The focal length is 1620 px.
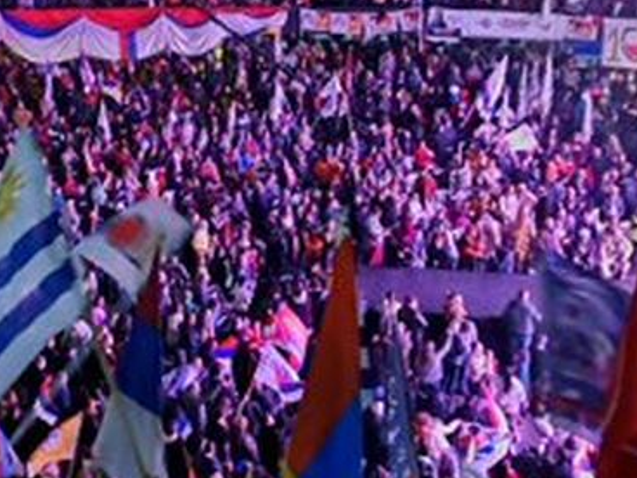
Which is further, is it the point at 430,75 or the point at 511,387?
the point at 430,75

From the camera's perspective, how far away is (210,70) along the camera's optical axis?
86.9 feet

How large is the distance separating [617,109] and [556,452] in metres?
13.1

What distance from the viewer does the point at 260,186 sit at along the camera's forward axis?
21108mm

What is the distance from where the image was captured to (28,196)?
6.92m

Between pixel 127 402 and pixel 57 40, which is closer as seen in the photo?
pixel 127 402

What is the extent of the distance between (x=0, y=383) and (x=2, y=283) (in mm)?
474

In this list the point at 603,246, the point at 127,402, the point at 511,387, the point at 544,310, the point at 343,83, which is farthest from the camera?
the point at 343,83

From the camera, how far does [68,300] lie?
692 cm

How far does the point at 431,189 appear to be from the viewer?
21.7m

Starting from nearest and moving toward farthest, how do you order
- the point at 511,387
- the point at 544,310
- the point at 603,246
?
1. the point at 544,310
2. the point at 511,387
3. the point at 603,246

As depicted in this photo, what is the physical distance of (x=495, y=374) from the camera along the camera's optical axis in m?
17.1

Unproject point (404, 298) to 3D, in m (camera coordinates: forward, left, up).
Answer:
(19.91, -1.01, -0.72)

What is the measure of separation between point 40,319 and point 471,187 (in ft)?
50.3

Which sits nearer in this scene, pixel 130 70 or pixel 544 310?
pixel 544 310

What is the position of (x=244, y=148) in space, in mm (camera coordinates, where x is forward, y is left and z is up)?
(22447, 1021, 1258)

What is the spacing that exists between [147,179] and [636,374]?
13319mm

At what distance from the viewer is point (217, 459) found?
518 inches

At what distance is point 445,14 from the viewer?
28108 millimetres

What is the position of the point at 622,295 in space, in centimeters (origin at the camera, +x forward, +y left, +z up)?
(896, -160, -30)

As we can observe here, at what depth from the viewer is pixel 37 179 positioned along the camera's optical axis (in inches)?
272

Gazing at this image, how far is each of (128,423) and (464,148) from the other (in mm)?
16308

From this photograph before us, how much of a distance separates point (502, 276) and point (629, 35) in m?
8.41
